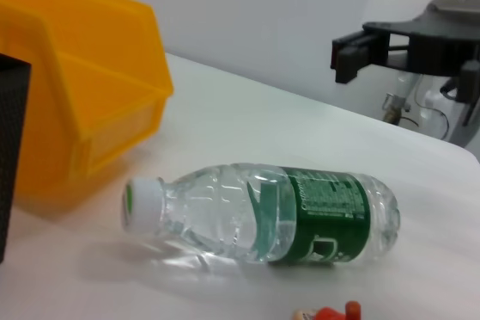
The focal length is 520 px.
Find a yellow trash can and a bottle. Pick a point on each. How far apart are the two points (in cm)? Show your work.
Yellow trash can: at (100, 91), depth ≈ 42.2 cm
Bottle: at (252, 212), depth ≈ 30.9 cm
Difference across the image ≈ 13.6 cm
Depth difference = 42.2 - 30.9 = 11.3 cm
Total distance = √(difference across the image² + depth difference²) = √(13.6² + 11.3²) = 17.7 cm
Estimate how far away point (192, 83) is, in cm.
68.1
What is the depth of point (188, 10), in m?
0.792
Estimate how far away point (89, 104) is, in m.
0.422
